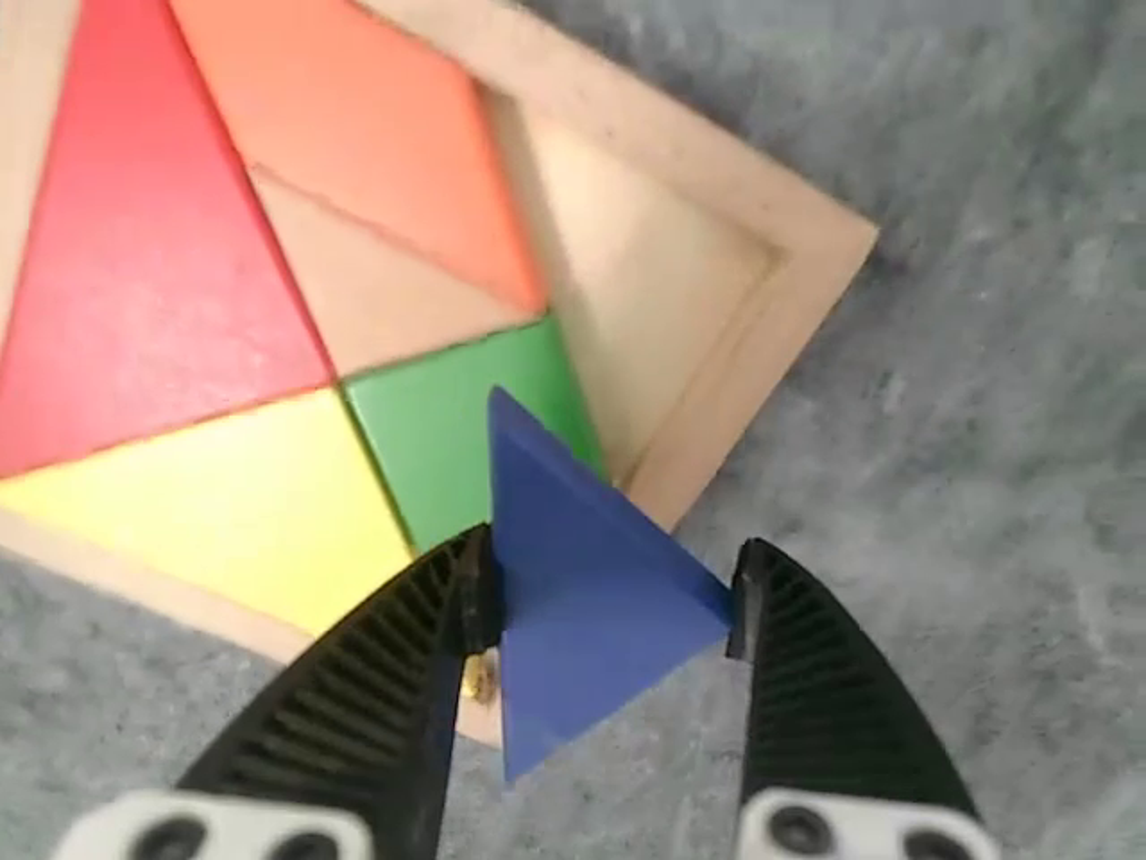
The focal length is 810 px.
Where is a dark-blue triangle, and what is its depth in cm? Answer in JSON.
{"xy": [611, 604], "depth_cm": 12.1}
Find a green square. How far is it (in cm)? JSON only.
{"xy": [419, 411], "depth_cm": 13.3}
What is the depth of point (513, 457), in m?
0.110
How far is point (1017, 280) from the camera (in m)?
0.130
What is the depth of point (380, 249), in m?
0.121
